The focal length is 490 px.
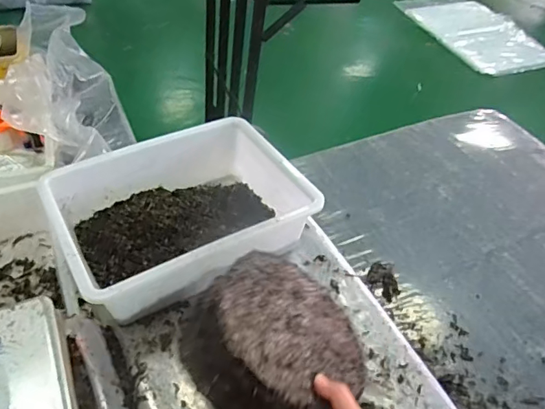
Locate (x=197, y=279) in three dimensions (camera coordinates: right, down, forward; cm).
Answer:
(-10.5, 10.6, 69.0)

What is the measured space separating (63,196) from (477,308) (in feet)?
2.342

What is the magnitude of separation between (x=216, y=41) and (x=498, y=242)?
107.1 centimetres

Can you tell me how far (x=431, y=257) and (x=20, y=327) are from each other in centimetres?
68.7

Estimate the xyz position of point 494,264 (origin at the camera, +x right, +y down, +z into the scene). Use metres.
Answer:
(0.414, 0.111, 0.914)

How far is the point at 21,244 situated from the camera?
3.158ft

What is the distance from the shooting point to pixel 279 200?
2.724 ft

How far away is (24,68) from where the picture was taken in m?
1.208

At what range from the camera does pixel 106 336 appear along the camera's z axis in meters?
0.677

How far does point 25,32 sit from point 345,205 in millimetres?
985

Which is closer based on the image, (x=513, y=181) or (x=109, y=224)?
(x=109, y=224)

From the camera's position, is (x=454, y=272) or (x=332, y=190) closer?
(x=454, y=272)

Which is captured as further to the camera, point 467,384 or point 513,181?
point 513,181

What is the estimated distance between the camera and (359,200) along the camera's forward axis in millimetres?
1011

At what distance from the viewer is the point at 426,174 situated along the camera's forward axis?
107.9 centimetres

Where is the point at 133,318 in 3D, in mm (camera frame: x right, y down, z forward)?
(-193, 158, 680)

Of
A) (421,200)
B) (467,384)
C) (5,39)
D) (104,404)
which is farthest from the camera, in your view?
(5,39)

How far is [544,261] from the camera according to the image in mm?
913

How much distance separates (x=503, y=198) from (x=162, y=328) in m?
0.758

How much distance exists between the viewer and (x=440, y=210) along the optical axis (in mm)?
1010

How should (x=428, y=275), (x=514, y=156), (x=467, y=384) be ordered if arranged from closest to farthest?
1. (x=467, y=384)
2. (x=428, y=275)
3. (x=514, y=156)

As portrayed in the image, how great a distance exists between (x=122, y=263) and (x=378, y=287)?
43.3 centimetres

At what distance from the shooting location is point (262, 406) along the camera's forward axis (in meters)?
0.467
